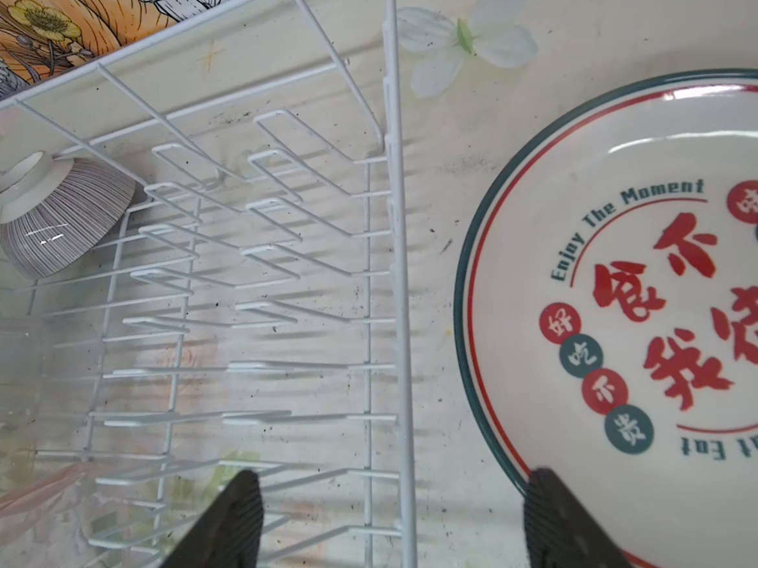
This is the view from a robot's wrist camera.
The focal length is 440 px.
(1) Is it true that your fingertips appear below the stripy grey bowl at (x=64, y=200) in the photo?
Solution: Yes.
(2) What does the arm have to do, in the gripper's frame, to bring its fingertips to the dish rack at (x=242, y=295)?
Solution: You'd move 4.3 inches left, 3.6 inches down and 8.5 inches forward.
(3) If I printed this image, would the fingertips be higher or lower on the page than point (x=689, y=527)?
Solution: The fingertips are higher in the image.
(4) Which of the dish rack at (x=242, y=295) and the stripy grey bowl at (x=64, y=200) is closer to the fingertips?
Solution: Go with the dish rack.
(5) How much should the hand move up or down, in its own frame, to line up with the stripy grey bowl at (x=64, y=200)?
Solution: It's 1.4 inches down in the gripper's frame.
